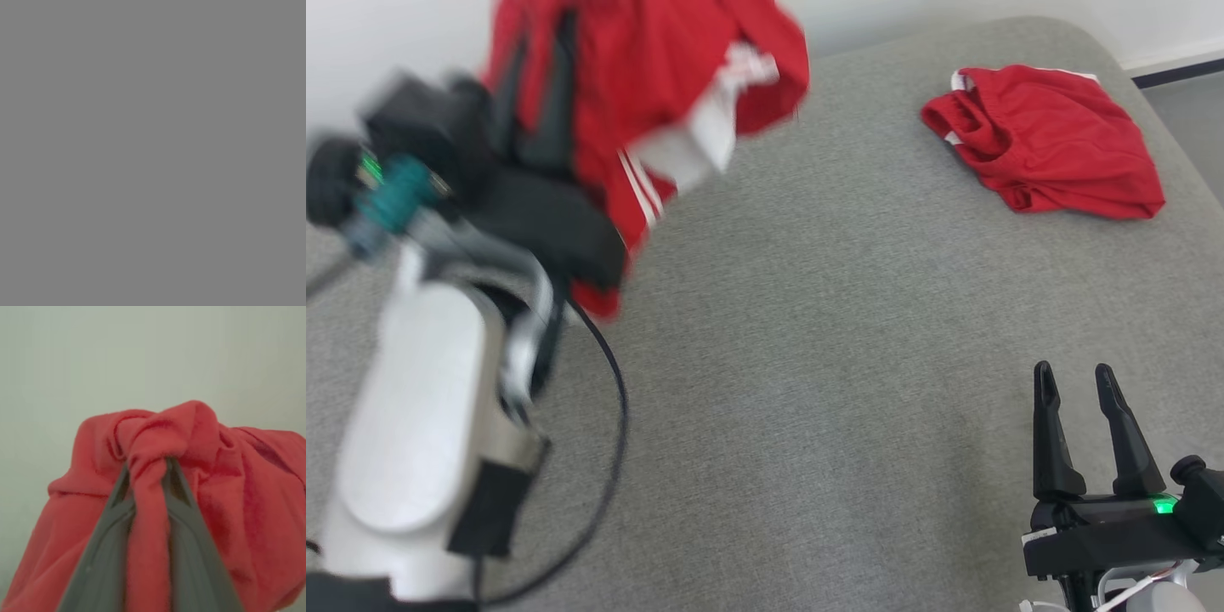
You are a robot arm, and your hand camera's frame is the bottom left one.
camera range to the point at [63, 309]	36.9 centimetres.
point-to-point distance the point at [7, 427]–the point at [45, 323]	15.2 centimetres.
dist the point at [87, 354] to the point at [66, 360]	3.4 centimetres.
direct distance the point at [14, 396]–the point at [63, 309]	13.6 centimetres.
the point at [87, 354] depth (from camera)	40.8 centimetres.
